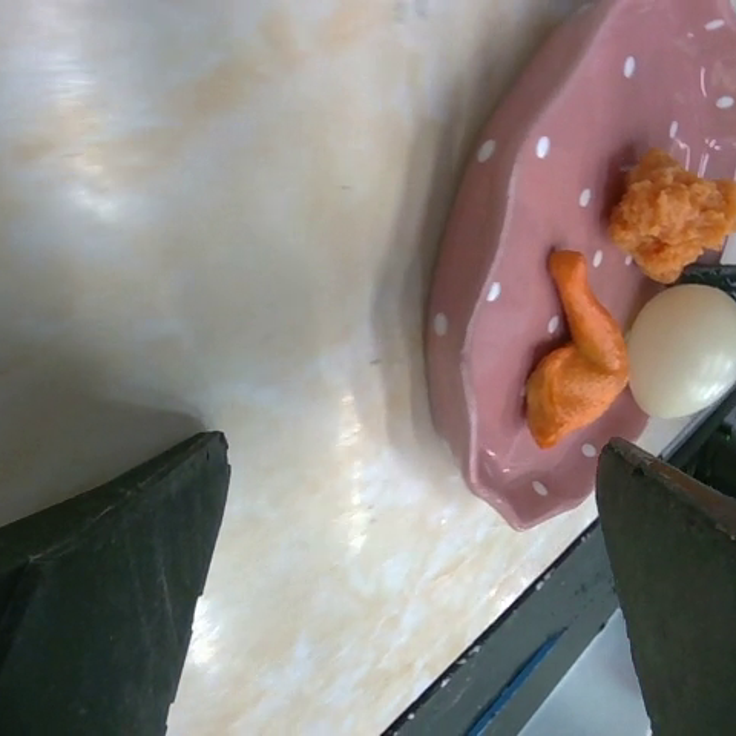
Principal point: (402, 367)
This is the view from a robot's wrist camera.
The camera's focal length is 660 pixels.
The egg's position minus the fingertip position, in camera axes x right, y forward, z up, units of cm: what is it? 11.5, 11.3, 3.2
